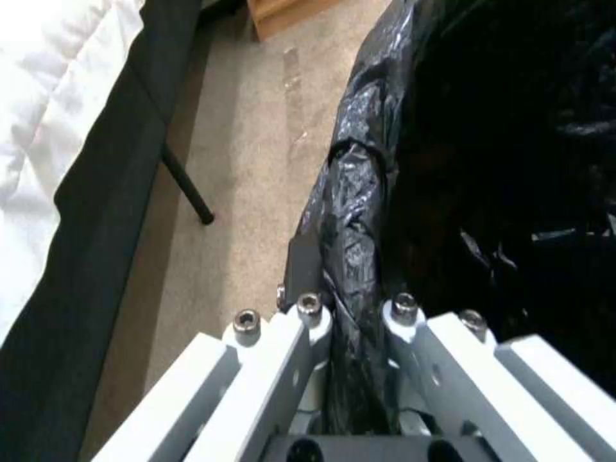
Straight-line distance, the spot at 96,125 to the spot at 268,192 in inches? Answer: 14.1
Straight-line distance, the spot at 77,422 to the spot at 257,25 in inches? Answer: 41.5
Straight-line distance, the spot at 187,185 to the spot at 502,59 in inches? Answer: 24.1
